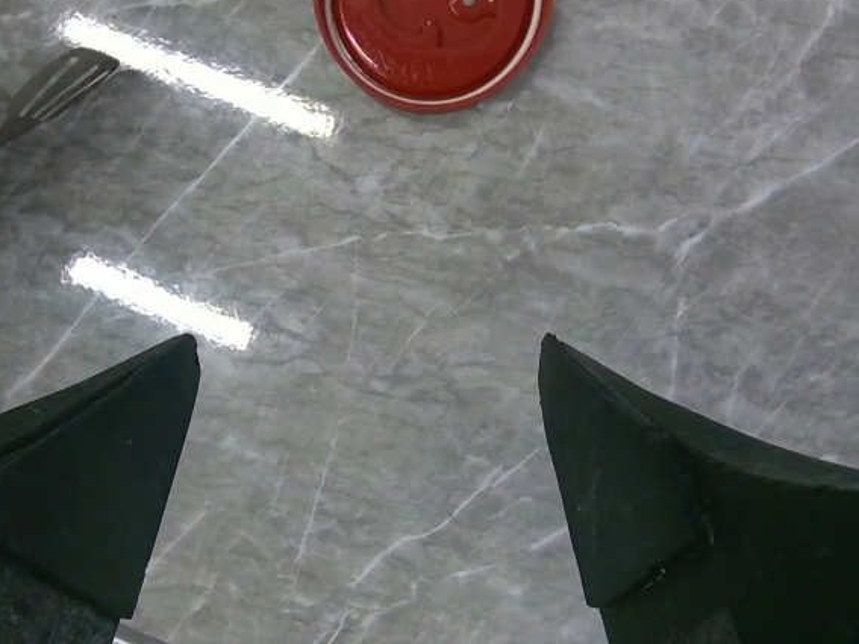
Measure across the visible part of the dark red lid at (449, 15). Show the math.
Actual span ≈ 11.7 cm
Opposite edges: (315, 15), (550, 15)
Span in the image = 550 − 315 = 235 px
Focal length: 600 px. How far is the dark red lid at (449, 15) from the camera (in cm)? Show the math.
Distance = focal length × actual span ÷ span in the image = 600 × 11.7 ÷ 235 = 29.9 cm
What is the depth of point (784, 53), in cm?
29.8
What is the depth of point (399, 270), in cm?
32.1
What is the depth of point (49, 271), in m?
0.33
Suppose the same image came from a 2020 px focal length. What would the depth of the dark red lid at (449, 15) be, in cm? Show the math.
Distance = focal length × actual span ÷ span in the image = 2020 × 11.7 ÷ 235 = 100.6 cm
